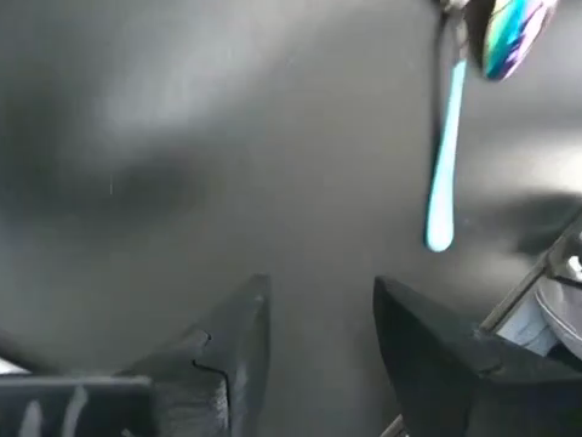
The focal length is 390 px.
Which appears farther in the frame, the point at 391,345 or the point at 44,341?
the point at 44,341

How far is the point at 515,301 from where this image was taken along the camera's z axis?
27.7cm

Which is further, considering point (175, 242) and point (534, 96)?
point (534, 96)

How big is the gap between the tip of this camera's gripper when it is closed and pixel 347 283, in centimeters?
8.9

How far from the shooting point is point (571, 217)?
282 millimetres

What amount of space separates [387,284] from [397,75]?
0.113 metres

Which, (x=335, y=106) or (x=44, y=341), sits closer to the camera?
(x=44, y=341)

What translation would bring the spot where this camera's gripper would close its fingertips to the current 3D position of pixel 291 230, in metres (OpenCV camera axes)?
(-0.009, -0.015, 0.061)

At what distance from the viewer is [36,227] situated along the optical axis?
124 millimetres

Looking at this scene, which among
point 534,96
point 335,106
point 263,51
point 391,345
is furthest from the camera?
point 534,96

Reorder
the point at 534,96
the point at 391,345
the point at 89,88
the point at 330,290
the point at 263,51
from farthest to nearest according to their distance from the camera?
the point at 534,96, the point at 330,290, the point at 263,51, the point at 89,88, the point at 391,345

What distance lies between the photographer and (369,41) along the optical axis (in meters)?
0.162

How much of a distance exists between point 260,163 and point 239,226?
0.087 feet

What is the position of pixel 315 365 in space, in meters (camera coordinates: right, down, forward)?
(0.013, 0.076, 0.202)

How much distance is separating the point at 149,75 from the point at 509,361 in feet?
0.409

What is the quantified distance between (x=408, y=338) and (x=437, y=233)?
14.6cm

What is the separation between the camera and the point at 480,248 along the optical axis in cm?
24.1

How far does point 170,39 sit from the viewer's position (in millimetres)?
127

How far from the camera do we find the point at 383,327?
9.6 cm

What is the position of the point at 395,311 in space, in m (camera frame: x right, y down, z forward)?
(0.024, 0.021, 0.088)

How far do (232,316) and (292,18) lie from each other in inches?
4.54

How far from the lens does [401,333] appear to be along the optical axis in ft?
0.281

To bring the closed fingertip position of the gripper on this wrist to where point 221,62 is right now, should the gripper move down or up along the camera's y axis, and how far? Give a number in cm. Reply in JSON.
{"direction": "up", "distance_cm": 7.4}

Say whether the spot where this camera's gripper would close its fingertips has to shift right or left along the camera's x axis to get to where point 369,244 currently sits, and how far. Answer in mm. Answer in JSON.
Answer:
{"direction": "right", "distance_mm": 29}

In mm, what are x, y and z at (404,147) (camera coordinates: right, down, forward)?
(54, -34, 188)

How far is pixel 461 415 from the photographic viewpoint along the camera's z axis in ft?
0.209

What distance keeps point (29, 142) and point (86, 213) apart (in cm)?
2.7
